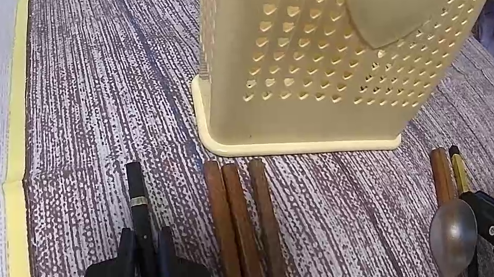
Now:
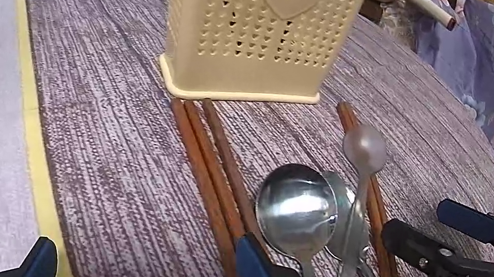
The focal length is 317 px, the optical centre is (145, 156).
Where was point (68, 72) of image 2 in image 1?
[67, 112]
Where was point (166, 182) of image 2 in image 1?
out of view
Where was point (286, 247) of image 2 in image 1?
out of view
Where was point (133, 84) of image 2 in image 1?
[153, 132]
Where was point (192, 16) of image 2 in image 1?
[234, 44]
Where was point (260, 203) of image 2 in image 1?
out of view
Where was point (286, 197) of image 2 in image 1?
out of view
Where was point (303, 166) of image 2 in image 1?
out of view
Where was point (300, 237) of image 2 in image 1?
out of view
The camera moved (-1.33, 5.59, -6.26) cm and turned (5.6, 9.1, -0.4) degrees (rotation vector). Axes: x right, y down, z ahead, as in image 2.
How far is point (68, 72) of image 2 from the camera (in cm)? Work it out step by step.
In image 1: (67, 112)
Lens distortion: small
With the camera's turn undone = (67, 112) rotated by (-5.6, -9.1, 0.4) degrees = (12, 141)
Parallax in y = 141 - 72 = 69 px
Pixels from centre = 141 - 156 = -15 px
Depth = (focal length × move down - pixels from centre × move ahead) / parallax = (317 × 5.59 - (-15) × (-6.26)) / 69 = (1772.03 - 93.9) / 69 = 1678.13 / 69 = 24.3 cm
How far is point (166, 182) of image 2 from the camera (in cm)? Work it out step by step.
In image 1: out of view, so can't triangulate
Depth ≈ 17.0 cm
